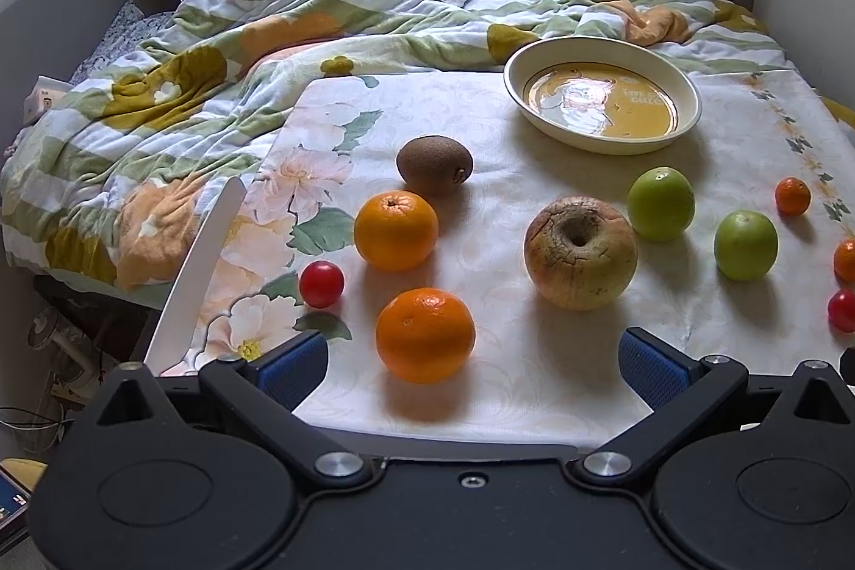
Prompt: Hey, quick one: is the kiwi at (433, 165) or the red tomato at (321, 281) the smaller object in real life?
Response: The red tomato.

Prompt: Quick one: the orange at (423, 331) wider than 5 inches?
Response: No.

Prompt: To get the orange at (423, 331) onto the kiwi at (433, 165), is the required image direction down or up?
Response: Up.

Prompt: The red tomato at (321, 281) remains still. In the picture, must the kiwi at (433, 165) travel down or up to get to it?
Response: Down.

